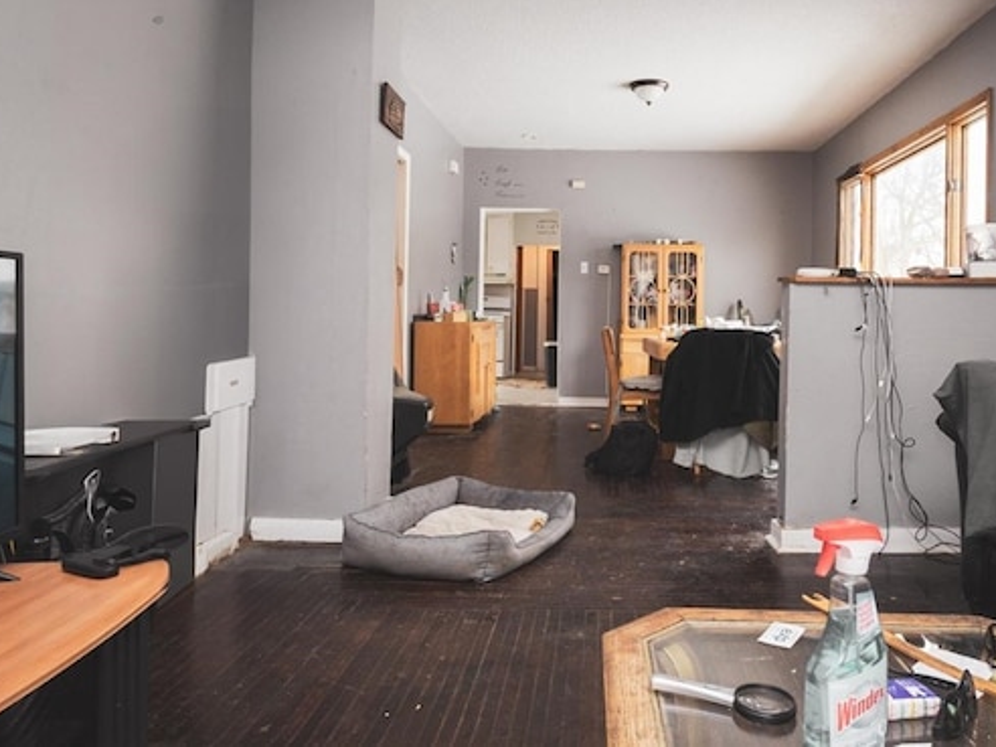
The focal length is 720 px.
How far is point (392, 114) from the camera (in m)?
3.100
